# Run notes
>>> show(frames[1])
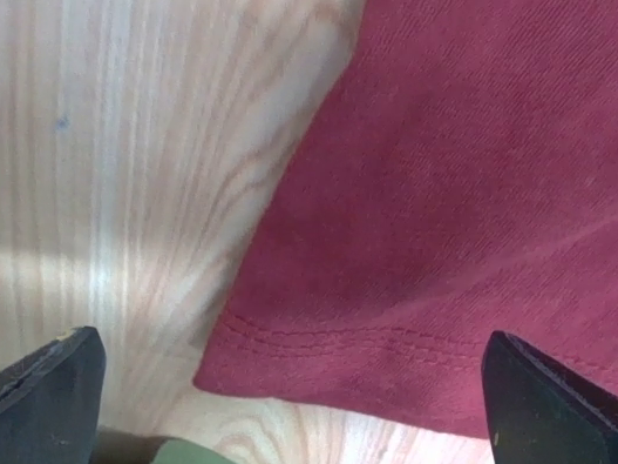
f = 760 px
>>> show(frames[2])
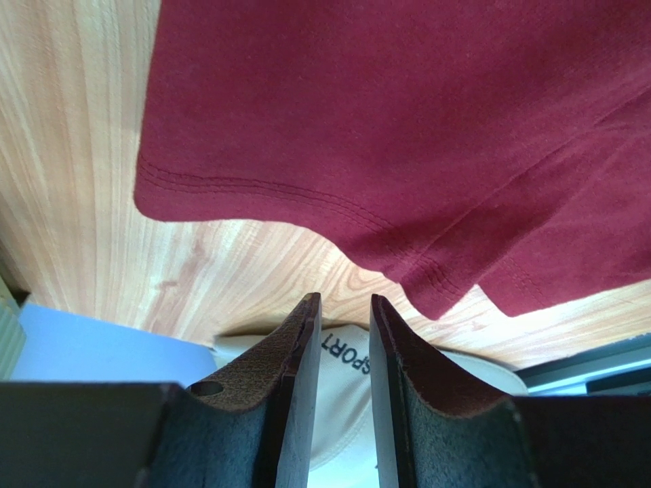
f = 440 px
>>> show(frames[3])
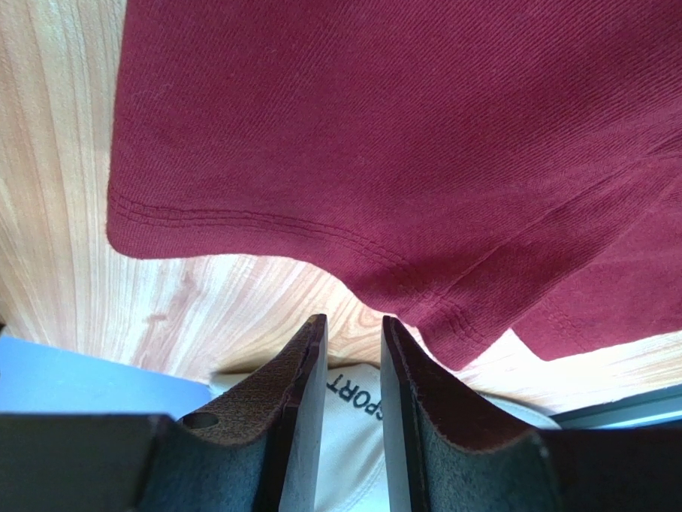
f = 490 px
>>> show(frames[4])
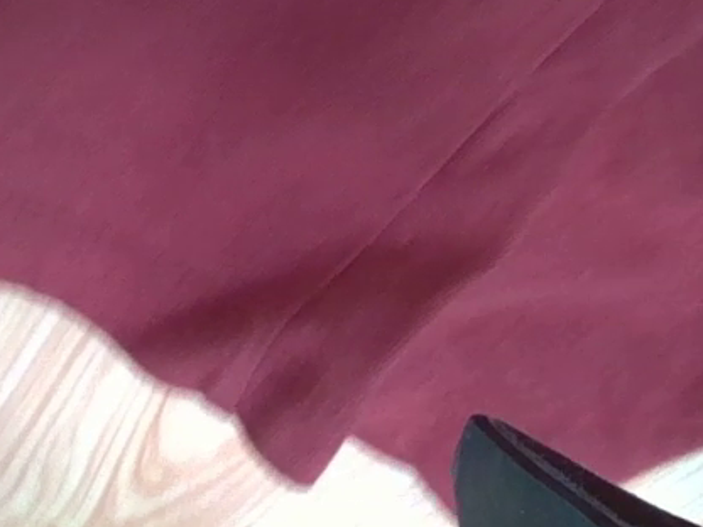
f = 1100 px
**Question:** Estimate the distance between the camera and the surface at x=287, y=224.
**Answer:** 19.8cm.

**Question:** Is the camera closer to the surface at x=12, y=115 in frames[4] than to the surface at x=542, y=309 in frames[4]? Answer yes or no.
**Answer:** Yes.

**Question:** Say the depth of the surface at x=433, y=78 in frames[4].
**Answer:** 17.9cm.

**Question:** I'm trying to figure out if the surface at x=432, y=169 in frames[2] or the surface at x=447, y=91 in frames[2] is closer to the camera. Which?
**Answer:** The surface at x=447, y=91 in frames[2].

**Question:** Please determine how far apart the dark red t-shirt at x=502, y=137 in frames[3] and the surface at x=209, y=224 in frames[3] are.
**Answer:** 8.2cm.

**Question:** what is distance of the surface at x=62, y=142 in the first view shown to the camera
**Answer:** 15.1cm.

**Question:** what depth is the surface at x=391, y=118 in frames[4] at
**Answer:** 18.4cm.

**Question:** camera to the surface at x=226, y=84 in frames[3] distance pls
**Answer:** 10.4cm.

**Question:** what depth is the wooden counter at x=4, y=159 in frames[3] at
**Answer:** 16.2cm.

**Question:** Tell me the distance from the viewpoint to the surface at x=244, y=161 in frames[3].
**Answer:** 12.0cm.

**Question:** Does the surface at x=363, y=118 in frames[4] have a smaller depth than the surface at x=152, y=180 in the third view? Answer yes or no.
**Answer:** No.

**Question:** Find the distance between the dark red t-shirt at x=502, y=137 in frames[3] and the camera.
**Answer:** 10.2cm.

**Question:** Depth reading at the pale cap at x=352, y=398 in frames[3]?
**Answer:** 27.3cm.

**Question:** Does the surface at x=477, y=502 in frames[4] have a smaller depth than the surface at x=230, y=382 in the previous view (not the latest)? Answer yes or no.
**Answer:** Yes.

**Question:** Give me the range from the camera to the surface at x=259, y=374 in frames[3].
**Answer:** 9.6cm.

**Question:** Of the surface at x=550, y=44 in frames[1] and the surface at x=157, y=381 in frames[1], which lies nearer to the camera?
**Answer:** The surface at x=550, y=44 in frames[1].

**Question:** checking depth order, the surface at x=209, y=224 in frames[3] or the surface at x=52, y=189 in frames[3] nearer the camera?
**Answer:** The surface at x=209, y=224 in frames[3].

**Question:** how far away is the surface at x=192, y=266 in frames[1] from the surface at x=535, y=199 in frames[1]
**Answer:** 7.4cm.

